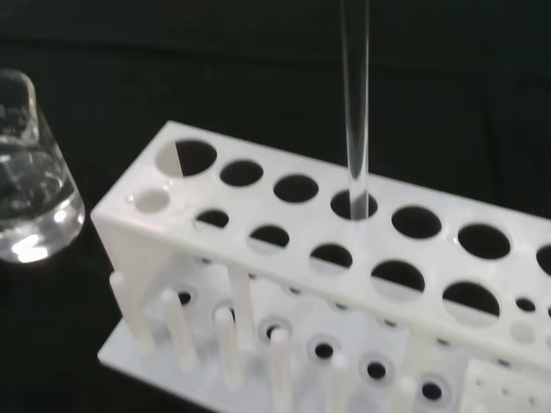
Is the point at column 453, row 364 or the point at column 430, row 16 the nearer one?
The point at column 453, row 364 is closest.
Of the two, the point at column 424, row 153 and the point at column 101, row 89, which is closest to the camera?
The point at column 424, row 153 is closer to the camera.
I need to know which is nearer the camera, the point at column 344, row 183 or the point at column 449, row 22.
It looks like the point at column 344, row 183 is nearer.
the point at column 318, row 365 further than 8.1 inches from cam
Yes
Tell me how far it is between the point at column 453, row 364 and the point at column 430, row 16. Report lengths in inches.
Approximately 14.1 inches.
